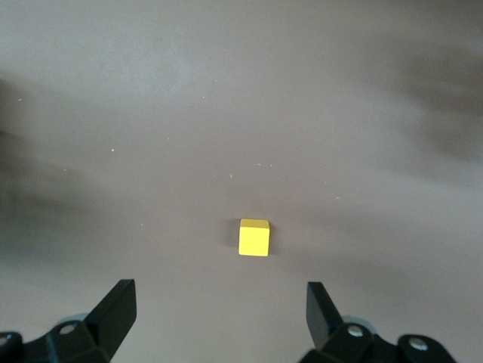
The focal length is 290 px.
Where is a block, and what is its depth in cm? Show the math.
Location: (253, 237)
Edges: (254, 218), (254, 255)
Span in pixels = 255 - 218 = 37 px
True span ≈ 6.4 cm
Distance from the camera = focal length * true span / span in pixels = 290 * 6.4 / 37 = 50.2 cm
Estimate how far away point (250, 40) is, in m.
0.472
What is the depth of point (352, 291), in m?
0.545
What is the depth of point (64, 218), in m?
0.555
